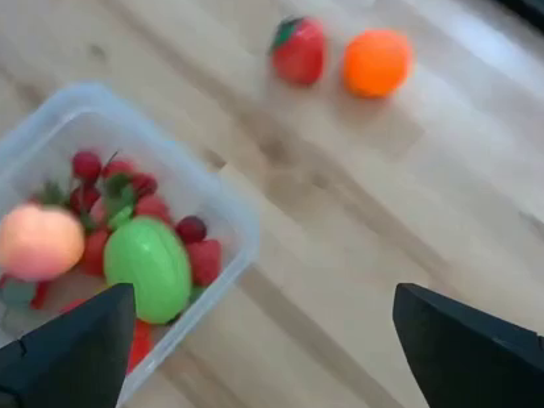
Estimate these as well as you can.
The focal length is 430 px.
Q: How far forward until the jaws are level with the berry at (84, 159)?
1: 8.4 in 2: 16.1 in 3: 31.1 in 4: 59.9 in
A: 1
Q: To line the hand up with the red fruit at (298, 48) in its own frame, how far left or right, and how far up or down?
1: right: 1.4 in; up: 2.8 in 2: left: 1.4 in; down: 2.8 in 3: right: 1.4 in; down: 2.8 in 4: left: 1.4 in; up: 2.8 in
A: 1
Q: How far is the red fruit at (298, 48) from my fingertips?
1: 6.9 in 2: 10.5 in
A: 2
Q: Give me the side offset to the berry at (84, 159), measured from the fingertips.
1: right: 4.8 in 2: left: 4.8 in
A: 2
